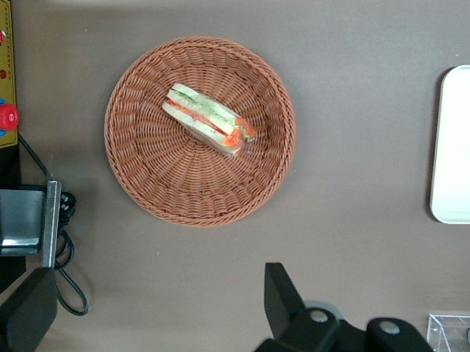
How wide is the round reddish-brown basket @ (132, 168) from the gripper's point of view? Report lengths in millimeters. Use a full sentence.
In reality, the round reddish-brown basket @ (132, 168) is 292 mm wide.
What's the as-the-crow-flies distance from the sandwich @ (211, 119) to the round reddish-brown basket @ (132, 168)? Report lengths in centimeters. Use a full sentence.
As the crow flies, the sandwich @ (211, 119) to the round reddish-brown basket @ (132, 168) is 17.5 cm.
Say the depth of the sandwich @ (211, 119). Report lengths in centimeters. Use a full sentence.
Relative to the camera, the sandwich @ (211, 119) sits at a depth of 48.3 cm.
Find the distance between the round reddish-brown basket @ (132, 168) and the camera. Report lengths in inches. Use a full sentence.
From where the picture was taken, the round reddish-brown basket @ (132, 168) is about 22.8 in away.
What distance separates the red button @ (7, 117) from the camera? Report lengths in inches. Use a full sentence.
Relative to the camera, the red button @ (7, 117) sits at a depth of 20.8 in.
